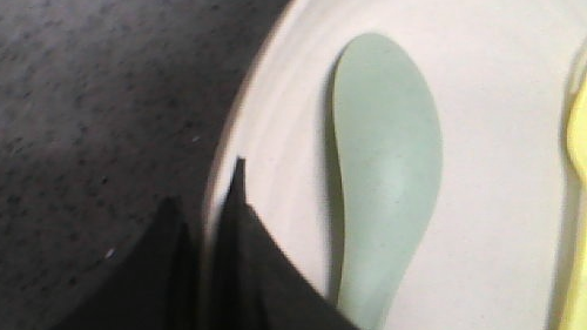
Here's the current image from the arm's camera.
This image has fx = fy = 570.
[request] Give me the range from the camera to the green-teal spoon. (in inches) Format: JSON
[reply] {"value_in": 7.0}
[request] What does the green-teal spoon measure lengthwise? (in inches) Format: JSON
[reply] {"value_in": 3.2}
